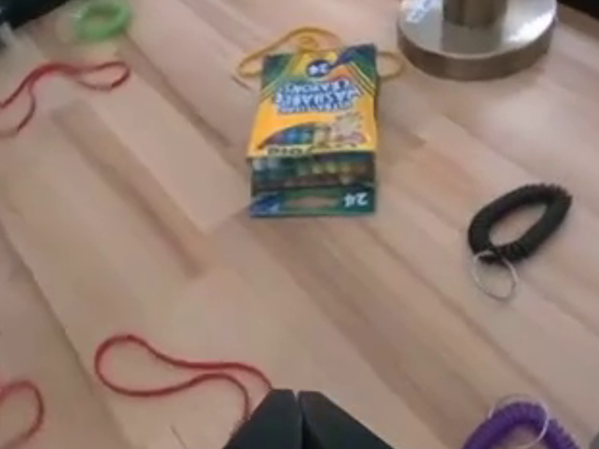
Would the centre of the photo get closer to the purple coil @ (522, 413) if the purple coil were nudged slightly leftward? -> yes
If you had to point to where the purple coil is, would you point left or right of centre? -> right
